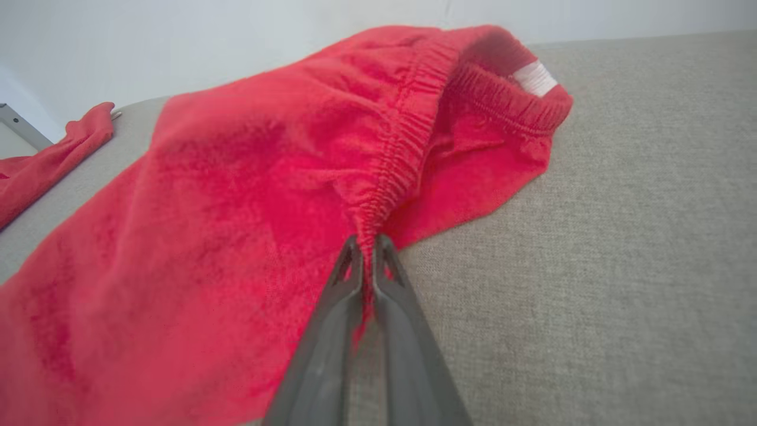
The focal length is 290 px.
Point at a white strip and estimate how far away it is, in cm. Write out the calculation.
Location: (534, 78)
Edge pixels: (524, 66), (546, 93)
Size in pixels = √((546 − 524)² + (93 − 66)²) = 35 px
Real size ≈ 1.6 cm
Distance from the camera = focal length × real size ÷ size in pixels = 290 × 1.6 ÷ 35 = 13.3 cm
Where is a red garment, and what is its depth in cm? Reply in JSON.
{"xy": [385, 136], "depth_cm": 10.9}
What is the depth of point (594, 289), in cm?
10.4
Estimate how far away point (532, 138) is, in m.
0.140
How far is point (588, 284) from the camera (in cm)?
10.5
